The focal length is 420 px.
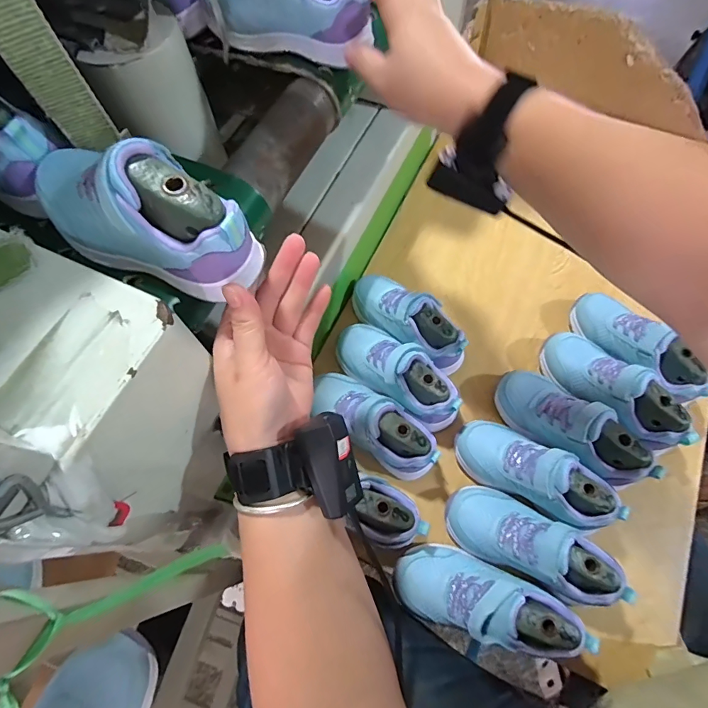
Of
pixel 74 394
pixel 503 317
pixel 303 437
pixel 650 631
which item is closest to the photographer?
pixel 74 394

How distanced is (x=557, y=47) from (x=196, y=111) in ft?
2.024

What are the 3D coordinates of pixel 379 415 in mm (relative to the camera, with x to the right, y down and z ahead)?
(27, 63, 431)

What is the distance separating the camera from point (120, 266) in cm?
31.0

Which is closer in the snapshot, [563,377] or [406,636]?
[406,636]

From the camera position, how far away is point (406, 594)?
40.9 cm

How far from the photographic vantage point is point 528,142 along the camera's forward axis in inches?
10.93

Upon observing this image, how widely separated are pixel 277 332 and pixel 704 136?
2.774ft

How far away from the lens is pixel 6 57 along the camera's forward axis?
0.827ft

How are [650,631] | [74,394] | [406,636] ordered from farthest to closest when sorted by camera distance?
[650,631]
[406,636]
[74,394]

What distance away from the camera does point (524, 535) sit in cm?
40.5

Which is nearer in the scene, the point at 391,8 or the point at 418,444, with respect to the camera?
the point at 391,8

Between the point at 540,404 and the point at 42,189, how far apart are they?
49.4cm

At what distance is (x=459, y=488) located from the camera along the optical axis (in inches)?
19.13

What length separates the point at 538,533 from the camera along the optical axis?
0.399m

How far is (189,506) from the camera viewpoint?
1.192 ft

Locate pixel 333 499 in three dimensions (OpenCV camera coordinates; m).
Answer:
(-0.014, 0.101, 0.292)

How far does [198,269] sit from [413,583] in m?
0.350

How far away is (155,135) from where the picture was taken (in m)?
0.399

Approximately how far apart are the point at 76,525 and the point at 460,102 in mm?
345

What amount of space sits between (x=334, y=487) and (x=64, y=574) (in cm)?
30.0

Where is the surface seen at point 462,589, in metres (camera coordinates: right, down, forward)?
(0.101, 0.220, 0.392)

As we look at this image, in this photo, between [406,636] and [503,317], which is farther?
[503,317]
